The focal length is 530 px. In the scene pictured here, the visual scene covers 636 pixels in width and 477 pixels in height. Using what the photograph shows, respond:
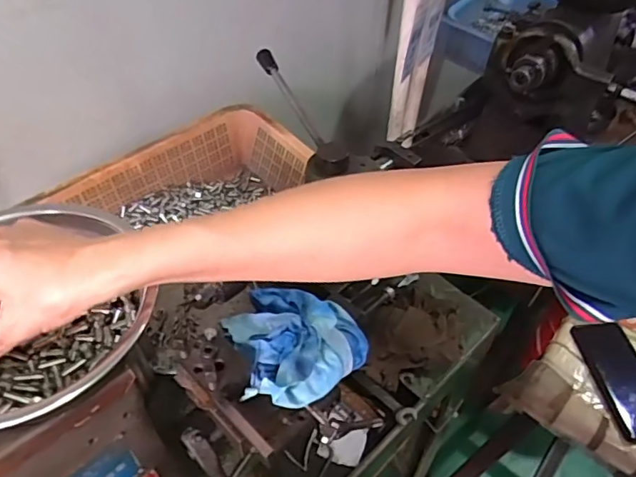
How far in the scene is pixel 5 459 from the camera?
0.333 metres

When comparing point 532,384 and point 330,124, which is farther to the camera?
point 330,124

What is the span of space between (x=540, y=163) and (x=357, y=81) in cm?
121.4

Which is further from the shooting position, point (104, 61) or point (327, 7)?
point (327, 7)

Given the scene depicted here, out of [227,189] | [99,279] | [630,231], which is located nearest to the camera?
[630,231]

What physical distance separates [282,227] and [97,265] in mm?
109

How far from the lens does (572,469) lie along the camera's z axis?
1.260 metres

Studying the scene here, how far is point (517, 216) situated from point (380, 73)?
47.97 inches

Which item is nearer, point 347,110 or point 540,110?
point 540,110

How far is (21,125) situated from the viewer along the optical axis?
2.435 feet

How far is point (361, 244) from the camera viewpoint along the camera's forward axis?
0.328 m

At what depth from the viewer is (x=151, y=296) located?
35.6 centimetres

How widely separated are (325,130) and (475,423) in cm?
88.4

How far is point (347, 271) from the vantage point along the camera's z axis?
1.147 ft

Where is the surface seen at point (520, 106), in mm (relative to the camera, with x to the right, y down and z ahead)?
(322, -211, 834)

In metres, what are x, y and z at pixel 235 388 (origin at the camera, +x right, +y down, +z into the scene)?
(-0.067, 0.122, 0.430)

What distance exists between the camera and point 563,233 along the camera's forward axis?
27.1 centimetres

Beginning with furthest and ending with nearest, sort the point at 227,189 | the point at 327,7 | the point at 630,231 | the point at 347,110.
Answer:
the point at 347,110 → the point at 327,7 → the point at 227,189 → the point at 630,231

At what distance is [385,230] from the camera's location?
1.063ft

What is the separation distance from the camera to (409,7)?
722 millimetres

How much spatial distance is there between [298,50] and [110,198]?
73.5cm

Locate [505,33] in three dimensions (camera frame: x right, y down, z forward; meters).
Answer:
(0.286, -0.311, 0.798)

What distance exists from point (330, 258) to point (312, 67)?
1.138 metres
